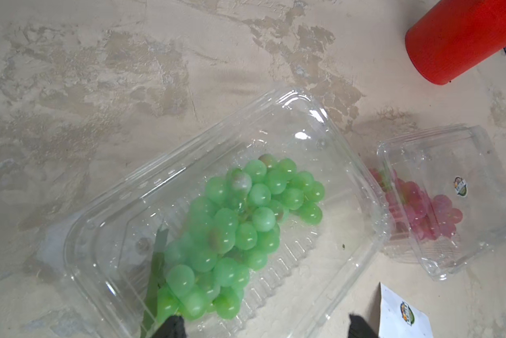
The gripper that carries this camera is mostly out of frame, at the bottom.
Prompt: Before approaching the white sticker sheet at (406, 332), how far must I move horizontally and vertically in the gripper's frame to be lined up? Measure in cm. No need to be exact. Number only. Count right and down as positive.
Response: [15, 18]

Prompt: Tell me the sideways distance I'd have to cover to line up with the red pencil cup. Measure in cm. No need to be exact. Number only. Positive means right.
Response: 27

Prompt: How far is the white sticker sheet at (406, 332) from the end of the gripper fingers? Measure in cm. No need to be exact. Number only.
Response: 26

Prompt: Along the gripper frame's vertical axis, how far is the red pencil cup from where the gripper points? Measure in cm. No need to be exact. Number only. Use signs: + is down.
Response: -9

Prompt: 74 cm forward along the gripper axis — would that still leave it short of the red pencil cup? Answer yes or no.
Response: no

